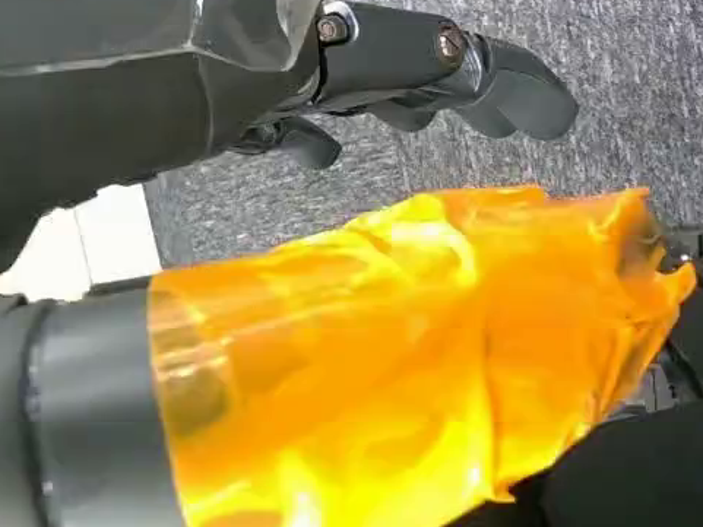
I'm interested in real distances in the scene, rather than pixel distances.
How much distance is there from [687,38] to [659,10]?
0.04 m

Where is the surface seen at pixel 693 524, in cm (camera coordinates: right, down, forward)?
(8.3, 6.4, 14.2)

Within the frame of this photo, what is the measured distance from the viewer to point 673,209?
21.31 inches

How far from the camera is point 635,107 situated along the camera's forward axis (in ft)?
1.81

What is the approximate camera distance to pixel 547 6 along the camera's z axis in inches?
23.42

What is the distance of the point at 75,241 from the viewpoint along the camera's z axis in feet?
3.45

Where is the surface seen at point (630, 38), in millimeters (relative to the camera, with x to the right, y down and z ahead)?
(251, -203, 546)

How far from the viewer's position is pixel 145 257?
110.3cm

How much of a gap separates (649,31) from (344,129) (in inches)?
14.66

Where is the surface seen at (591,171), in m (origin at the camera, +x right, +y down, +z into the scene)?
(0.232, -0.089, 0.588)

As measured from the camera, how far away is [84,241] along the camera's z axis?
1.06m

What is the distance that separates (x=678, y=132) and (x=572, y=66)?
120 millimetres

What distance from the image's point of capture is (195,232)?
102.3cm

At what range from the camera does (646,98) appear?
21.43 inches

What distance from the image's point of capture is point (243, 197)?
935 mm
